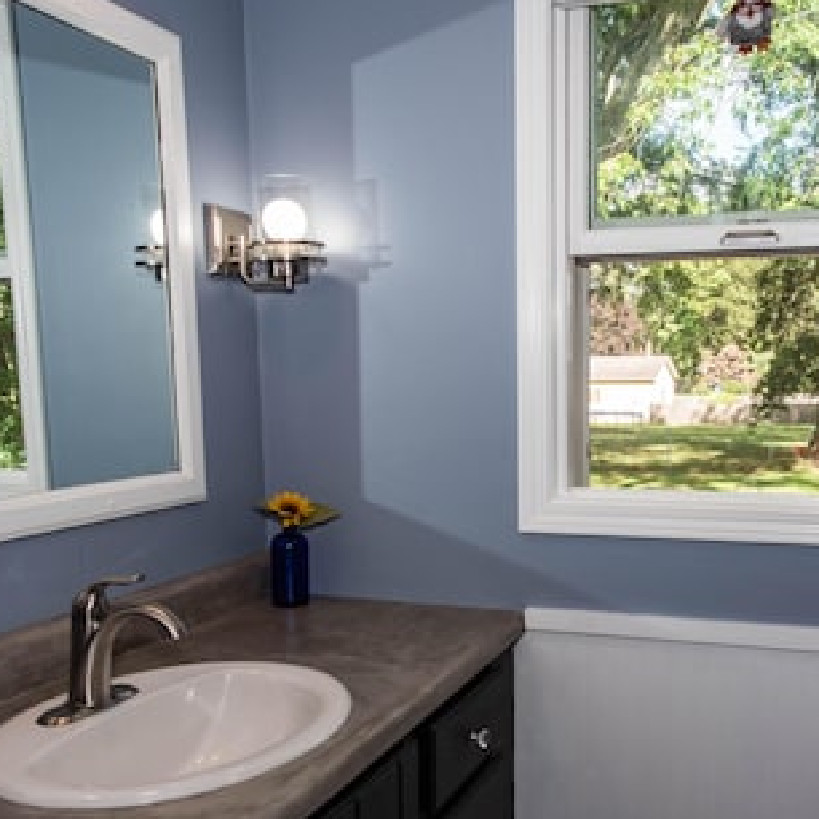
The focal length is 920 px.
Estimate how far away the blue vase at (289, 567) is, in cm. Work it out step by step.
Opposite edges: (289, 527), (289, 607)
Physical span ≈ 17.7 cm
Apparent span = 607 − 527 = 80 px
Distance = focal length × physical span / apparent span = 920 × 17.7 / 80 = 203.6 cm
